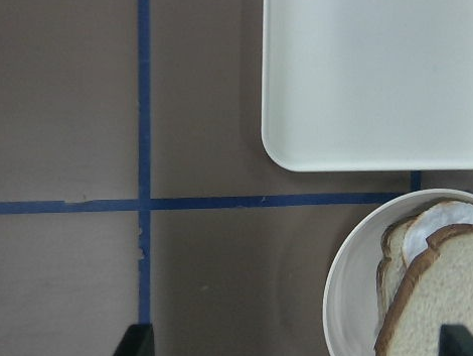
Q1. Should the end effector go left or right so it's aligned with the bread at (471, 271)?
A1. right

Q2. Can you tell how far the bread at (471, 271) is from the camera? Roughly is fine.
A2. 0.39 m

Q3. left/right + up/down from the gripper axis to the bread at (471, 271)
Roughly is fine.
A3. right 0.16 m; down 0.05 m

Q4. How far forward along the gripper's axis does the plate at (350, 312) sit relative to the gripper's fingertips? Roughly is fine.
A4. 0.25 m

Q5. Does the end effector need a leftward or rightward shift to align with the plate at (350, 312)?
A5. right

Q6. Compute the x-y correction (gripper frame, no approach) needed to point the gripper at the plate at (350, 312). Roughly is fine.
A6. right 0.07 m; down 0.10 m

